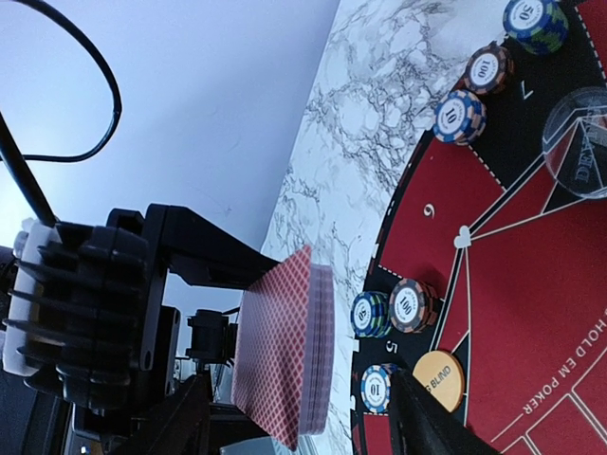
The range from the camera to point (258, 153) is 62.8 cm.
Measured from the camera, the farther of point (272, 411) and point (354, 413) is point (354, 413).
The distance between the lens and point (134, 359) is 10.7 cm.
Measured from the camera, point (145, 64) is 49.9 cm away.
